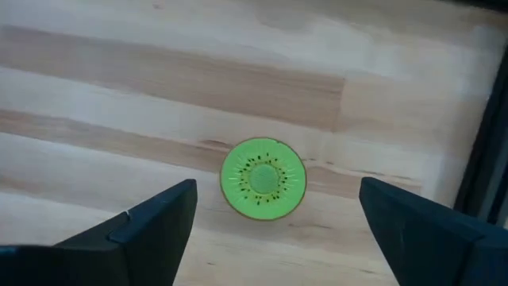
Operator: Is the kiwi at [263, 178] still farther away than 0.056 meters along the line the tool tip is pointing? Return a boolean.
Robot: false
